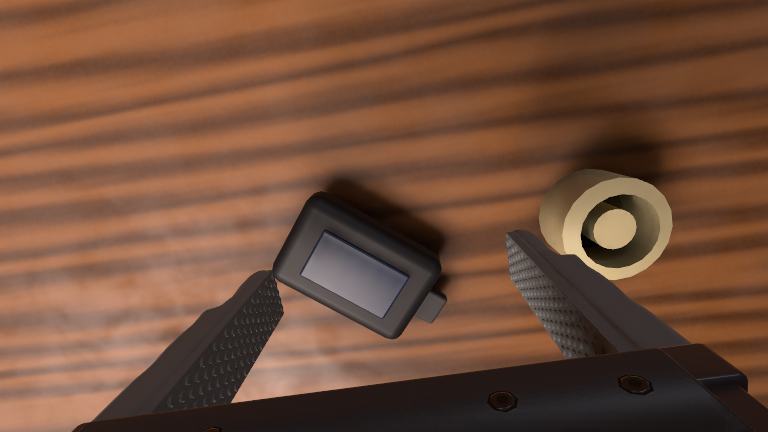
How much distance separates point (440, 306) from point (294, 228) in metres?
0.100

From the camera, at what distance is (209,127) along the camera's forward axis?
0.758 ft

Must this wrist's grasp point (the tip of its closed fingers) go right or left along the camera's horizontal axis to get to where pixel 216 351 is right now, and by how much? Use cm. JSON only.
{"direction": "left", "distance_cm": 5.8}

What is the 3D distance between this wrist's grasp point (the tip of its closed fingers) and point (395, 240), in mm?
39

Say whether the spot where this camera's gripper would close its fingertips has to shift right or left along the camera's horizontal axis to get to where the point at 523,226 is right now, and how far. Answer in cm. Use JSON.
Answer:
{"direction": "right", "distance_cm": 8.3}

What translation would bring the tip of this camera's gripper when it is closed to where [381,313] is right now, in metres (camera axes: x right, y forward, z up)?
(-0.005, 0.041, -0.029)

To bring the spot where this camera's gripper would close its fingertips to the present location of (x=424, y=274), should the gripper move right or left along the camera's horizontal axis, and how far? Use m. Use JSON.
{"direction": "right", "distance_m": 0.020}

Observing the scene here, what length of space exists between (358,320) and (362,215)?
0.063 metres

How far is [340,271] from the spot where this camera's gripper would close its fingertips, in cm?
4.5

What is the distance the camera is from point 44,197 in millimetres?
246

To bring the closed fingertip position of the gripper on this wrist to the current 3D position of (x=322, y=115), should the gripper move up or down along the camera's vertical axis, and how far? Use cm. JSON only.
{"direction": "up", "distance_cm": 8.7}

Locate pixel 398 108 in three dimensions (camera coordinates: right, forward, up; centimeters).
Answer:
(0.8, 22.4, 6.3)

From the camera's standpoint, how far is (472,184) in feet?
0.765

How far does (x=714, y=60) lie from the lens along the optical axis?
212mm

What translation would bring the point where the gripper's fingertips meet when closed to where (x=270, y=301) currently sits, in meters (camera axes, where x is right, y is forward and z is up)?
(-0.055, -0.008, -0.011)

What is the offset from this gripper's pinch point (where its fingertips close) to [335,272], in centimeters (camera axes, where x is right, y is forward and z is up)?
(-3.1, 3.6, -0.4)

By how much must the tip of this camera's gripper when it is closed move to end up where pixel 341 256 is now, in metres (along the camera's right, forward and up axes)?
(-0.027, 0.033, 0.005)

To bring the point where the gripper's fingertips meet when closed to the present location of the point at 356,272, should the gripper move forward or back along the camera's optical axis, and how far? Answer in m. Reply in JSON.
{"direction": "forward", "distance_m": 0.035}

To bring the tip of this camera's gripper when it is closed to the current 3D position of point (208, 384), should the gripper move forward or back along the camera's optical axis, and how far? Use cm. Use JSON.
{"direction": "back", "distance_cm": 6.4}

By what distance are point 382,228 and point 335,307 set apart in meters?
0.055
